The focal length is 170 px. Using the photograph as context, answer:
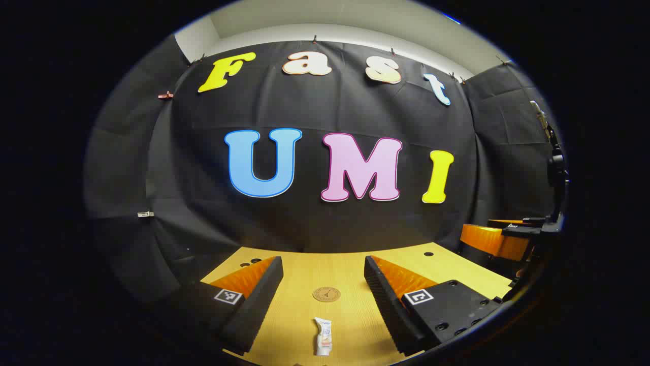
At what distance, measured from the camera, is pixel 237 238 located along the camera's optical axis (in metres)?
0.66

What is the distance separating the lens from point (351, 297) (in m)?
0.40

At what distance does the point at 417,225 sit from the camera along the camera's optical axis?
28.10 inches

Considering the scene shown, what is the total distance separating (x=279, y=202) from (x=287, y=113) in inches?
17.26

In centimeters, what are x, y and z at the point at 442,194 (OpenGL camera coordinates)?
(62.4, -4.4, -69.8)

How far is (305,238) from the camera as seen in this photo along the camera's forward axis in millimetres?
696

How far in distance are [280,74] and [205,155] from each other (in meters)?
0.57

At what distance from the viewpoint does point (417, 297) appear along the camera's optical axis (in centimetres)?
6.0

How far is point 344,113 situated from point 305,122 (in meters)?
0.18

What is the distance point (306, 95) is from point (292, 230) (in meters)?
0.69

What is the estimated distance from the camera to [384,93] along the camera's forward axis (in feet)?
2.10

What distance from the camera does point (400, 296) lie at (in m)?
0.07

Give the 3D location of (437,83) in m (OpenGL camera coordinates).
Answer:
(0.715, 0.748, -0.629)

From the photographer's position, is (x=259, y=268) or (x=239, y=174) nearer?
(x=259, y=268)

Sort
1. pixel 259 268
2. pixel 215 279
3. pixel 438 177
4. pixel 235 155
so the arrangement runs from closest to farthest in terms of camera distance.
pixel 259 268
pixel 215 279
pixel 235 155
pixel 438 177

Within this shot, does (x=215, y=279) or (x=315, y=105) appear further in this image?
(x=315, y=105)

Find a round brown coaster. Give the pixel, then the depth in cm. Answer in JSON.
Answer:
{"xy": [326, 294], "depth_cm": 42.4}

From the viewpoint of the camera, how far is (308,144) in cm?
65.0

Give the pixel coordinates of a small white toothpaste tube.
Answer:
(323,336)

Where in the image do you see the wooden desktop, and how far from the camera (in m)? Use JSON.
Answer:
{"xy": [345, 274], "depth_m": 0.544}
